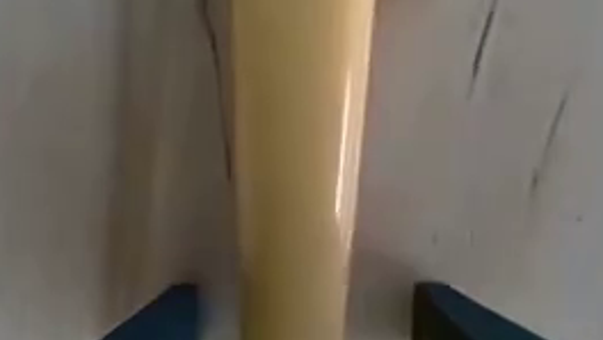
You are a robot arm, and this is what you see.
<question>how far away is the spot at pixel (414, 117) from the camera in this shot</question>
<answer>The spot at pixel (414, 117) sits about 105 millimetres away.</answer>
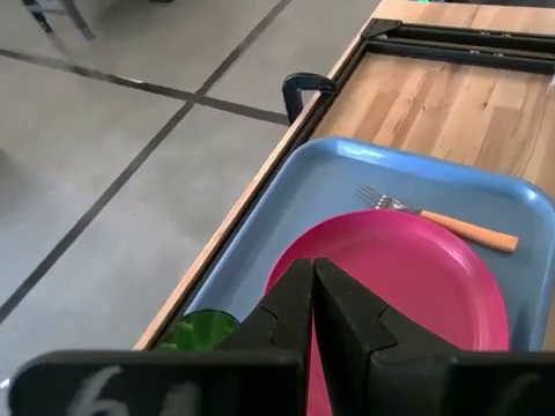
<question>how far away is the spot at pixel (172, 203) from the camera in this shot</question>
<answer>The spot at pixel (172, 203) sits about 1770 millimetres away.</answer>
